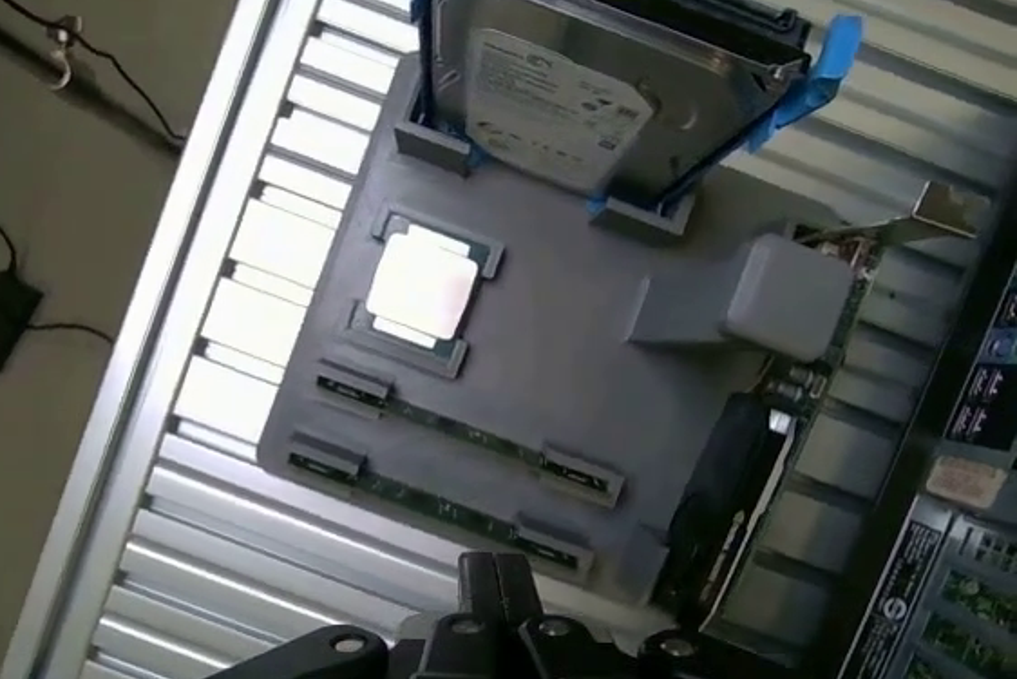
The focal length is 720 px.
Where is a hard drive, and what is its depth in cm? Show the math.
Location: (565, 84)
Edges: (432, 4), (751, 127)
Size in the image = sqrt((751 - 432)^2 + (127 - 4)^2) = 342 px
Real size: about 9.9 cm
Depth = focal length * real size / size in the image = 720 * 9.9 / 342 = 20.8 cm
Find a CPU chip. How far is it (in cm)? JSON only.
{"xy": [422, 285], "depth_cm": 31.4}
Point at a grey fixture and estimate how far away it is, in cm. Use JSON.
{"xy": [565, 366], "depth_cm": 32.7}
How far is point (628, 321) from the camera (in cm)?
32.6
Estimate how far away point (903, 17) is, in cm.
32.7
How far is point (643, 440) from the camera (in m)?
0.328
